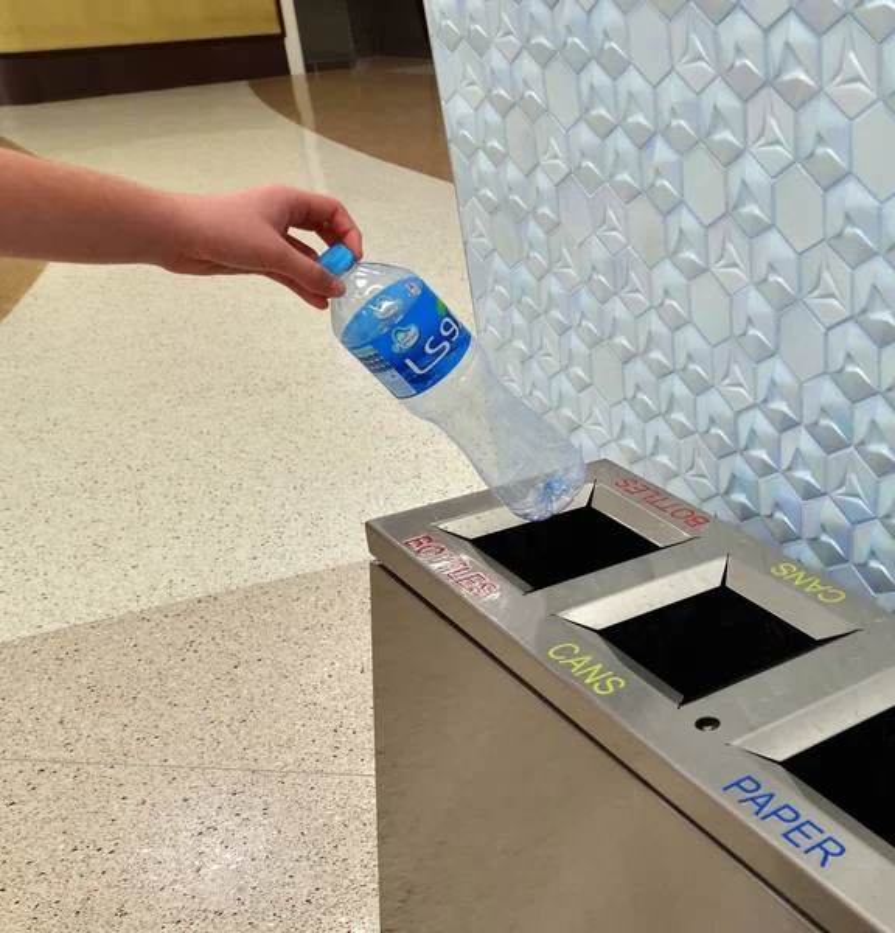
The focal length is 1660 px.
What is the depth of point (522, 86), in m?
1.040
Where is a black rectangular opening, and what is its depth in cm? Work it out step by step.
Location: (707, 641)
Edge pixels: (611, 644), (818, 642)
Apparent size = sqrt((818 - 611)**2 + (644 - 642)**2) = 207 px
Real size ~ 11.0 cm
Depth = focal length * real size / apparent size = 1660 * 11.0 / 207 = 88.2 cm
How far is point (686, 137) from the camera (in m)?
0.917
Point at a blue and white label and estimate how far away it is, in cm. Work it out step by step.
Location: (407, 338)
Edge pixels: (353, 317), (462, 358)
Apparent size = sqrt((462 - 353)**2 + (358 - 317)**2) = 116 px
Real size ~ 6.3 cm
Depth = focal length * real size / apparent size = 1660 * 6.3 / 116 = 90.2 cm
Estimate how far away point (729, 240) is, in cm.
91.5
